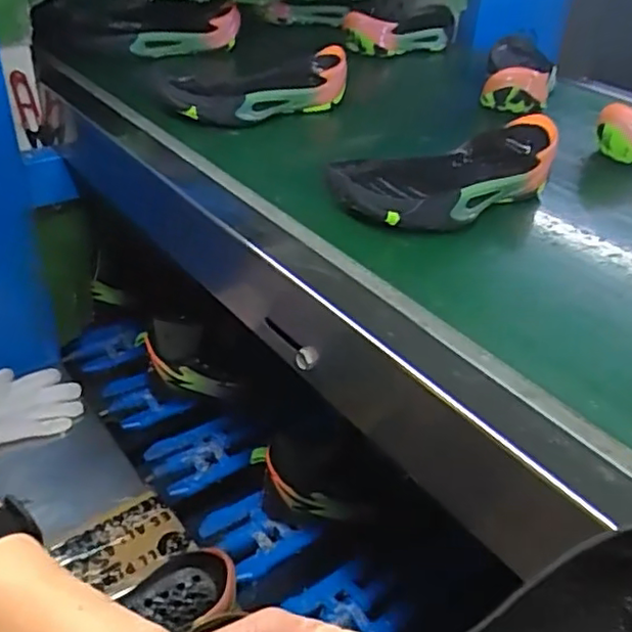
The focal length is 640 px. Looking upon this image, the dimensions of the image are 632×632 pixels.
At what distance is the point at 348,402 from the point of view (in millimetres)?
435

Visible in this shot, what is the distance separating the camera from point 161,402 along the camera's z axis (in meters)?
0.921

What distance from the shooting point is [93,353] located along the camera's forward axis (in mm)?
990

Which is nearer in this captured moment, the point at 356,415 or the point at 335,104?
the point at 356,415

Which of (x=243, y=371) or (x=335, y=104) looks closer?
(x=335, y=104)

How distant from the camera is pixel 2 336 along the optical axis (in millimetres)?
873

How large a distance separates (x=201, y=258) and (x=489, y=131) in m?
0.312

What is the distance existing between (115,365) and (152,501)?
31.2 cm

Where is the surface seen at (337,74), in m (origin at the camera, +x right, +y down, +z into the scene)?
(0.026, -0.282, 0.747)

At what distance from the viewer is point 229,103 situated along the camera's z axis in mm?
667

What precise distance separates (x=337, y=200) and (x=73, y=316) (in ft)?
1.973

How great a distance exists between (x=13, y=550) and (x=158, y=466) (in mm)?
534

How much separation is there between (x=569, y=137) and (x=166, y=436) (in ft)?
2.068

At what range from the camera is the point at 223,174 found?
587 millimetres

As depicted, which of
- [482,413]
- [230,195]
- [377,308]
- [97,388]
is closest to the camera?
[482,413]

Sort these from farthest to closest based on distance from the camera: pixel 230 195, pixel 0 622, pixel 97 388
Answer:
pixel 97 388 → pixel 230 195 → pixel 0 622

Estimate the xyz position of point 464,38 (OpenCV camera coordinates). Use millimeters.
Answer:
(262, -488, 1127)

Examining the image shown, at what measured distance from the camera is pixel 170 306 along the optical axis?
1032 millimetres

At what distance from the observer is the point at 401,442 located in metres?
0.408

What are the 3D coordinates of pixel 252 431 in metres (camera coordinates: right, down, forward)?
(-0.088, 0.158, 0.878)

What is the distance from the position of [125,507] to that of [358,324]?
0.453 meters

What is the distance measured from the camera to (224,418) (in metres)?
0.887

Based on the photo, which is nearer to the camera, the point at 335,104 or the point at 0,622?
the point at 0,622
